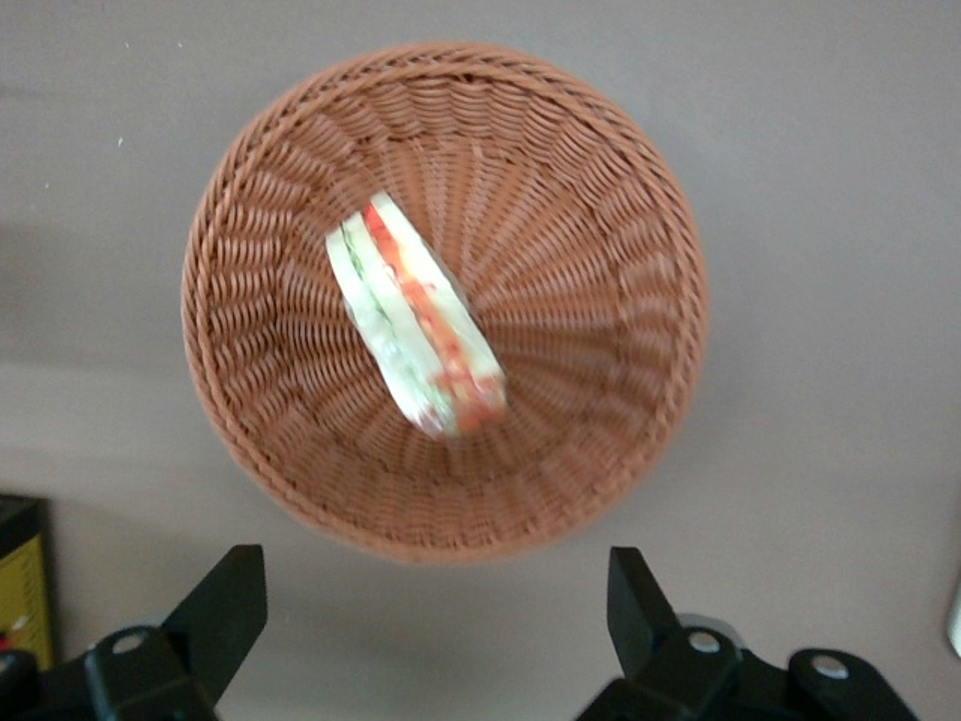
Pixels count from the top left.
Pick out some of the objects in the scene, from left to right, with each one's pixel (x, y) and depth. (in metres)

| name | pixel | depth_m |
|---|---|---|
| white object | [436, 364] | 0.259 |
| brown wicker basket | [571, 242] | 0.355 |

